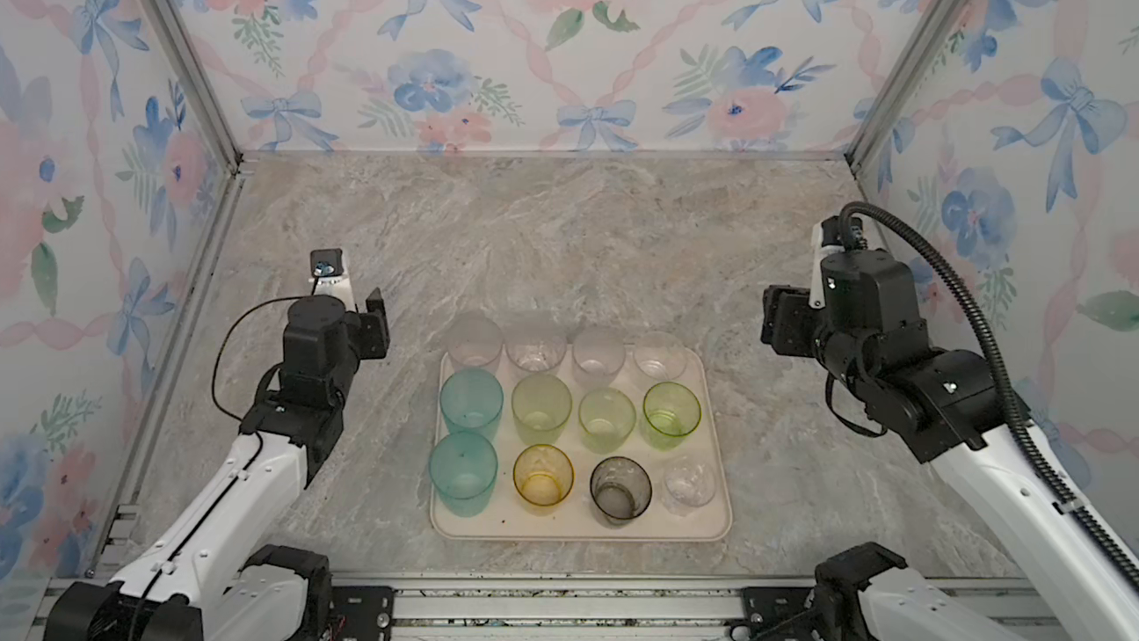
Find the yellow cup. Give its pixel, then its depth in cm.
(543, 477), 85.7 cm
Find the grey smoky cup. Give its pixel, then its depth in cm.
(620, 491), 84.5 cm
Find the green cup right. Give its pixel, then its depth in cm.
(671, 409), 90.6 cm
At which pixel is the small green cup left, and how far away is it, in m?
(605, 418), 0.905 m
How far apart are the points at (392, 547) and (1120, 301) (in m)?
0.889
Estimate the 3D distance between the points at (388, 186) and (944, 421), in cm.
92.6
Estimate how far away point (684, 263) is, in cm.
109.5
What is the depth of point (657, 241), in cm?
112.8
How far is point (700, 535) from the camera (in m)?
0.815
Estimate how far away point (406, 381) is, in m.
0.953
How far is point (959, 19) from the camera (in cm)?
102.3
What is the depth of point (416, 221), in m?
1.153
